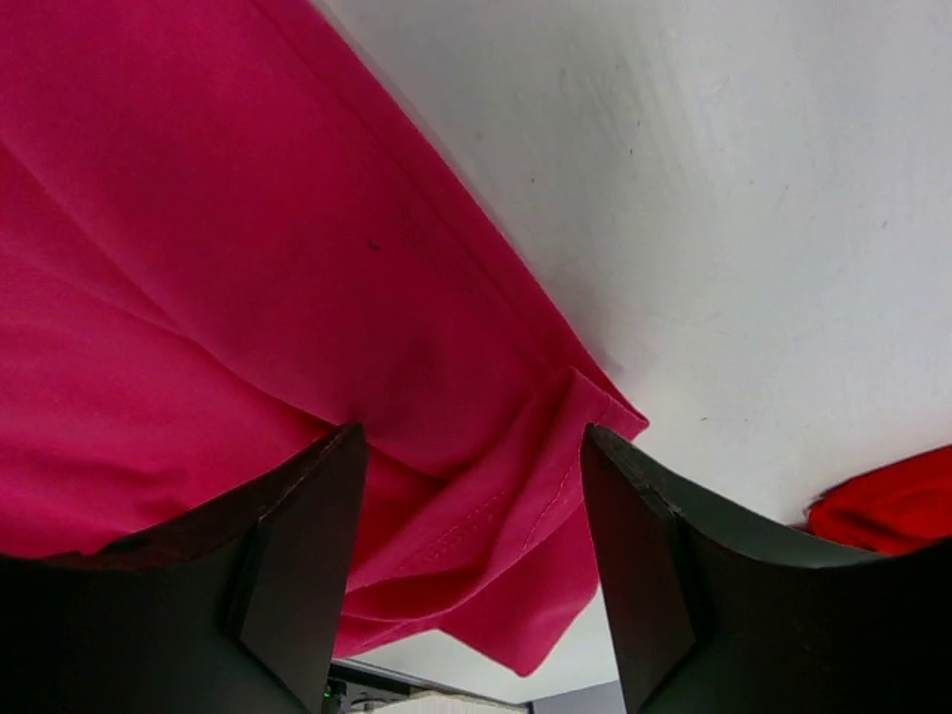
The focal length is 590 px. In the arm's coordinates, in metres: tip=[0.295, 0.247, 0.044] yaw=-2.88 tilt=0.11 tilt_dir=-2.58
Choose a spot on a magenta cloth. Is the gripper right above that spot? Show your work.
Magenta cloth: pixel (246, 261)
Where the gripper would land: (465, 387)
Offset right in the picture ≈ -0.048 m
Offset up in the picture ≈ 0.043 m
Picture right, in the arm's axes = (cos(yaw), sin(yaw)) = (cos(-2.88), sin(-2.88)) = (-0.966, -0.259)
Picture up, in the arm's axes = (-sin(yaw), cos(yaw)) = (0.259, -0.966)
Move = offset right × picture right + offset up × picture up = -0.048 × (-0.966, -0.259) + 0.043 × (0.259, -0.966) = (0.058, -0.029) m
Target = tip + move = (0.295, 0.247) + (0.058, -0.029) = (0.353, 0.218) m
Distance to move = √(0.058² + (-0.029)²) = 0.065 m
Lined up (within 0.02 m)? 0.065 ≥ 0.02, so no
